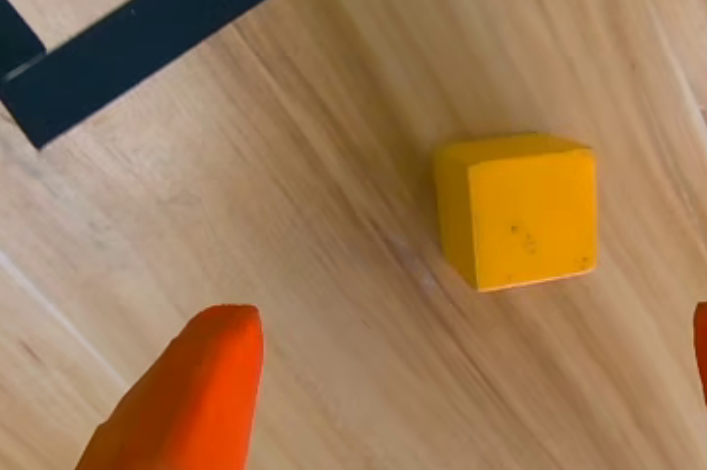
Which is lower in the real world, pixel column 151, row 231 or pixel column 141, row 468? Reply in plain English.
It's pixel column 151, row 231.
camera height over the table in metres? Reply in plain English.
The camera is at 0.246 metres.
